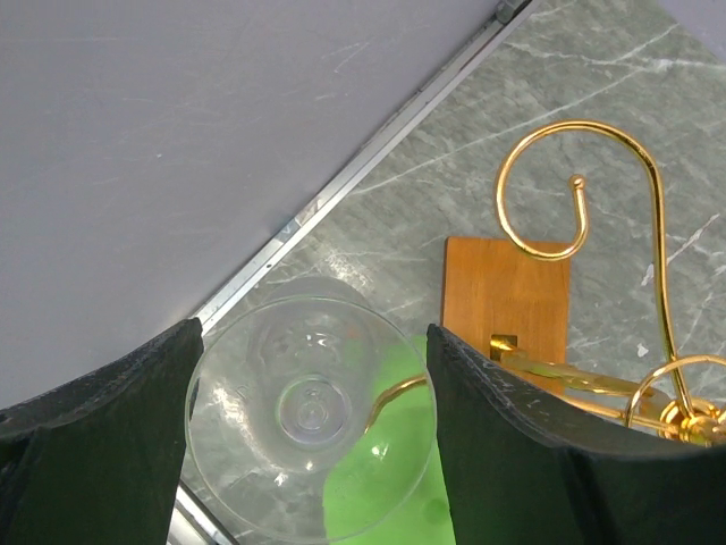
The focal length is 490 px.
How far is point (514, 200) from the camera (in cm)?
50.3
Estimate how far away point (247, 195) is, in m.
0.39
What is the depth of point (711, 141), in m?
0.49
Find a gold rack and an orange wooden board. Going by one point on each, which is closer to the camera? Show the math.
Gold rack: at (686, 419), depth ~ 18.0 cm
Orange wooden board: at (503, 288), depth ~ 47.9 cm
Depths: 18.0 < 47.9
Answer: gold rack
